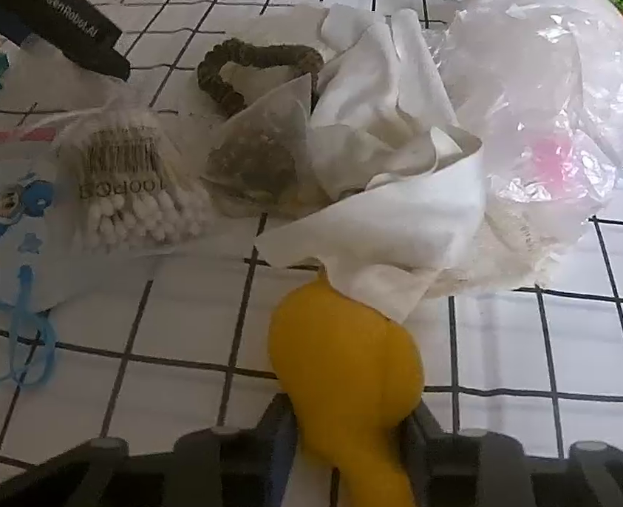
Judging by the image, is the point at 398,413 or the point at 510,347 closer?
the point at 398,413

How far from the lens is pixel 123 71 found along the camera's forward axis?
255mm

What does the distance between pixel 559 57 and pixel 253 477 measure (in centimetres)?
19.0

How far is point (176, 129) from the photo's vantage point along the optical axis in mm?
267

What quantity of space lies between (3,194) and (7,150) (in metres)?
0.037

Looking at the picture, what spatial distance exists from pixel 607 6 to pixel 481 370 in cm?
18.0

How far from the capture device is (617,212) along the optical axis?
241 mm

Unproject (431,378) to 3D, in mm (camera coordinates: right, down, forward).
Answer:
(41, 43, 182)

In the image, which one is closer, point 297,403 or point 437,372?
point 297,403

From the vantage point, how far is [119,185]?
8.18 inches

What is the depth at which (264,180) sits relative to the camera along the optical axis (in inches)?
9.01

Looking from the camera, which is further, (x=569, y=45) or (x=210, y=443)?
(x=569, y=45)

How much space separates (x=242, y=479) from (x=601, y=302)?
6.89 inches

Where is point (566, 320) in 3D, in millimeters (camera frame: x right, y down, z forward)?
(100, 26, 199)

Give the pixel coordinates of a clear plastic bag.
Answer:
(541, 93)

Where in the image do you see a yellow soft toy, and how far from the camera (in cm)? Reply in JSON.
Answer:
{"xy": [345, 360], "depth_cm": 13.3}

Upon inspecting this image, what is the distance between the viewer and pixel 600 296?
207mm

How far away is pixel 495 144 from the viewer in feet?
0.658

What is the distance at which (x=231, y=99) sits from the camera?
0.881 ft
